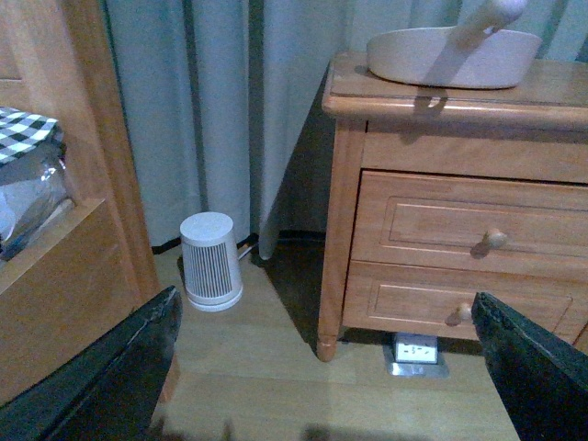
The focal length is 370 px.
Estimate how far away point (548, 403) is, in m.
0.075
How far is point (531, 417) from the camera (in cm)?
8.0
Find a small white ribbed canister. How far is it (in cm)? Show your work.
Pixel: (210, 260)
Opposite edges: (202, 212), (217, 311)
Size in the image = sqrt((217 - 202)^2 + (311 - 212)^2) = 100 px
Physical size ≈ 22.4 cm
Distance = focal length * physical size / size in the image = 370 * 22.4 / 100 = 82.9 cm
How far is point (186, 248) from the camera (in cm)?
78.3
